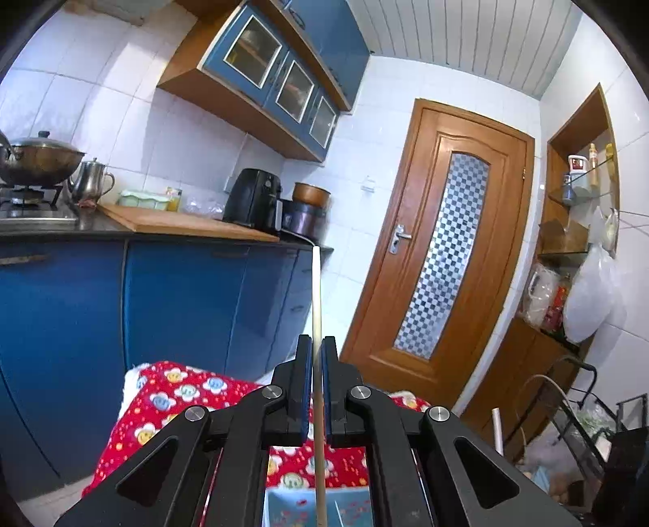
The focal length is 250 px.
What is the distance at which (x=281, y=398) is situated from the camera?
0.251 feet

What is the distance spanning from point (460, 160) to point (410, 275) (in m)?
0.795

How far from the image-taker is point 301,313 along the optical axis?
153.8cm

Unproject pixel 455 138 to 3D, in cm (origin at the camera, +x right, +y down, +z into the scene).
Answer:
(85.1, -86.9, 122.1)

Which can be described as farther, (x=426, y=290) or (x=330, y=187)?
(x=330, y=187)

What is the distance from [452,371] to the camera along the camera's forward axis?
133.6 cm

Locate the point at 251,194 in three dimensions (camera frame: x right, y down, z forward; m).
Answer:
(-0.309, -0.379, 1.071)

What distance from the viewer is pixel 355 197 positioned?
1495 mm

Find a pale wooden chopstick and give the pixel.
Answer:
(316, 292)

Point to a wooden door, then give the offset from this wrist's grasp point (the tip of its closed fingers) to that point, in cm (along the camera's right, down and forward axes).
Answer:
[442, 276], offset (72.3, -4.5, 121.2)

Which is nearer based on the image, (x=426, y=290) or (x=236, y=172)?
(x=236, y=172)

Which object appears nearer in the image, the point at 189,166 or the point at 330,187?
the point at 189,166

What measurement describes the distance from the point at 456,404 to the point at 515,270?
923 mm

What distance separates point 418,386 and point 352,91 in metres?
1.988

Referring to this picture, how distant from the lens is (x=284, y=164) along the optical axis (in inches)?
64.79

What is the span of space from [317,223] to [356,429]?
54.93 inches

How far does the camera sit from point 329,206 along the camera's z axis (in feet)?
5.114

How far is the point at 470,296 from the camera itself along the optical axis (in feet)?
4.201

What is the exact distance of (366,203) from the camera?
1473 millimetres
